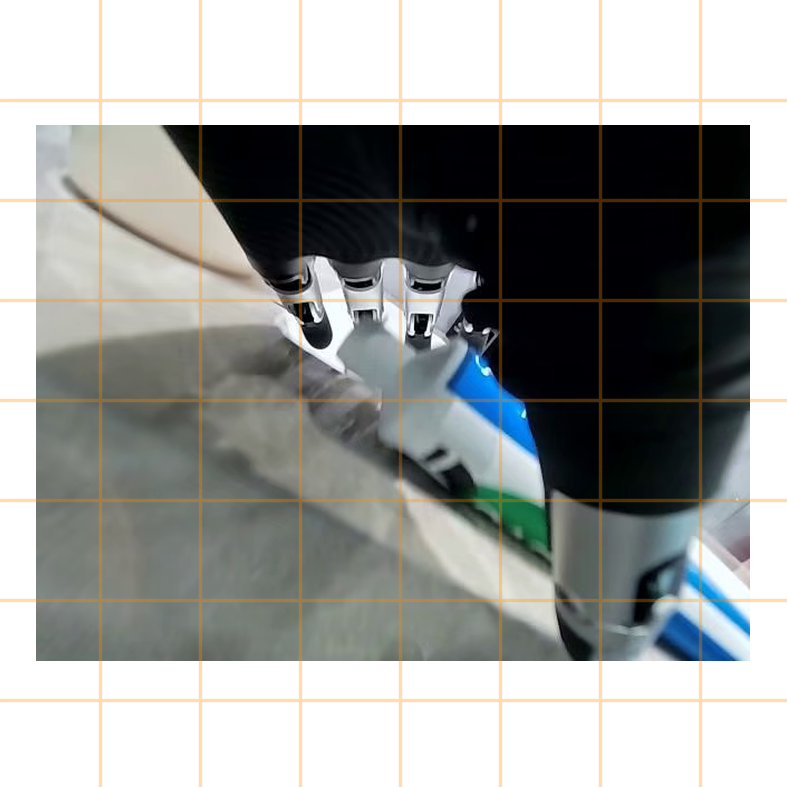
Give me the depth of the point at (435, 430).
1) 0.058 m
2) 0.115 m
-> 2) 0.115 m
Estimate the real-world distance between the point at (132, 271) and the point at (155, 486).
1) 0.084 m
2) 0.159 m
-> 1) 0.084 m
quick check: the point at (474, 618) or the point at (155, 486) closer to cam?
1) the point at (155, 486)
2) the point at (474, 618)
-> 1) the point at (155, 486)
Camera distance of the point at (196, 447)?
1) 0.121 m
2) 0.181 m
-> 1) 0.121 m
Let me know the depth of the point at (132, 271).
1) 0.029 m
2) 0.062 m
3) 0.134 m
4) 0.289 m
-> 3) 0.134 m
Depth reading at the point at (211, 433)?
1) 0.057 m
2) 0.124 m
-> 2) 0.124 m
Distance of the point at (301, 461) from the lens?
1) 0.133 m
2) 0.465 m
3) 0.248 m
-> 1) 0.133 m
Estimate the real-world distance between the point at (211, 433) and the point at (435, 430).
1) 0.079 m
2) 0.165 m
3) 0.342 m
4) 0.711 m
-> 1) 0.079 m
